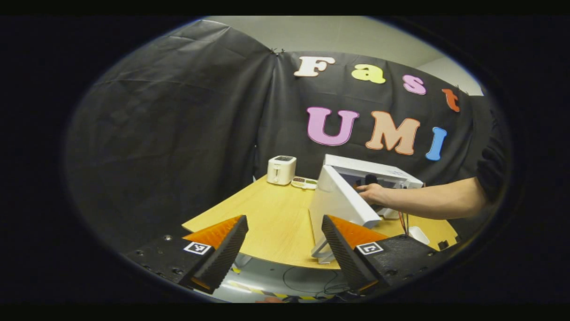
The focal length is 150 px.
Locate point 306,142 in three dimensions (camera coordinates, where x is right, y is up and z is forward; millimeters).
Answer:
(139, 129, 950)

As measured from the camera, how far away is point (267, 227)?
454mm

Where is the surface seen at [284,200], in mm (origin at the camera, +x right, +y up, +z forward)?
(-4, -208, 671)

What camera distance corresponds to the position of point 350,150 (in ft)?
2.88

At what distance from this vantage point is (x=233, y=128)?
813 mm

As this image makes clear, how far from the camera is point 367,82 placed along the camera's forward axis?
729 mm

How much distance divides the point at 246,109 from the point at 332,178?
2.383 ft

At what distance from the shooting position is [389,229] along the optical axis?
44.4 cm

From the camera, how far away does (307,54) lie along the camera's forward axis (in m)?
0.78

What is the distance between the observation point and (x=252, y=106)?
887 millimetres

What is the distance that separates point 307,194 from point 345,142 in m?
0.43

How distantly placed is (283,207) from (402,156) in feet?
2.74

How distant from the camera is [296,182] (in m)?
0.90

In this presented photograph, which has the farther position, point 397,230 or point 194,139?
point 194,139

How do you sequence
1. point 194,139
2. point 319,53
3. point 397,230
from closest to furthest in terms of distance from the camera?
point 397,230, point 194,139, point 319,53

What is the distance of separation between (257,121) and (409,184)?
960mm

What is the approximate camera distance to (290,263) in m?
0.30

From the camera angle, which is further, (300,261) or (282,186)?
(282,186)

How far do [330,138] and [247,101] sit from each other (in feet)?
1.92

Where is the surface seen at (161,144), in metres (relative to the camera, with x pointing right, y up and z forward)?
(-0.504, 0.077, 0.453)

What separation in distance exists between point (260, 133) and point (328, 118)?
18.44 inches

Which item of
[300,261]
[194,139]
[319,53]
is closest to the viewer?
[300,261]

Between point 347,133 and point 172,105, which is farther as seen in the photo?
point 347,133
